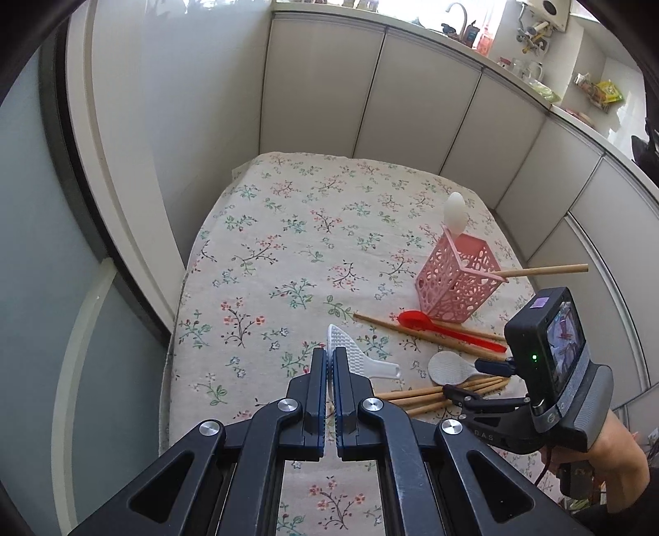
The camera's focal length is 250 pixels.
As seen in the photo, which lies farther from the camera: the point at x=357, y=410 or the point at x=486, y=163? point at x=486, y=163
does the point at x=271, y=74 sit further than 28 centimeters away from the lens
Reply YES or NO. YES
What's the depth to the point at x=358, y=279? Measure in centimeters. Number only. 34.3
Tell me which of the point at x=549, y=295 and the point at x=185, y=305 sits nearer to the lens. point at x=549, y=295
